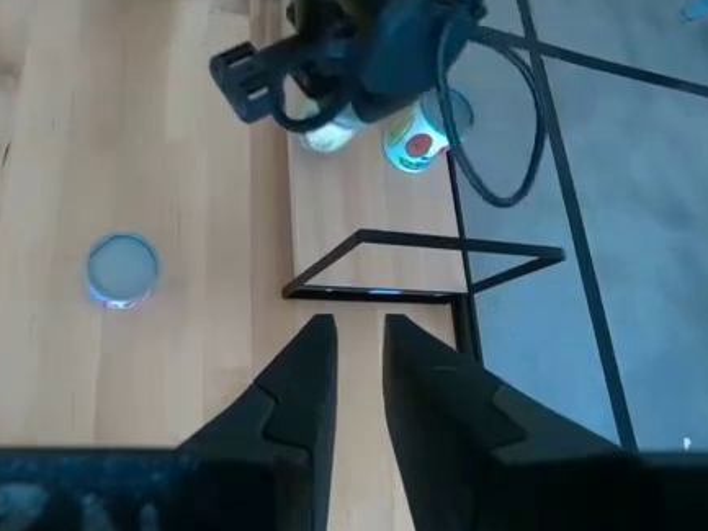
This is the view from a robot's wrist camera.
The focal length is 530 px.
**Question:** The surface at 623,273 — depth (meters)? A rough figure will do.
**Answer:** Approx. 2.1 m.

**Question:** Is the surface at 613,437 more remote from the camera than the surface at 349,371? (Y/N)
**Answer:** Y.

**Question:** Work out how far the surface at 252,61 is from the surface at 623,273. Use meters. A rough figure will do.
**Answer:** Approx. 2.1 m.

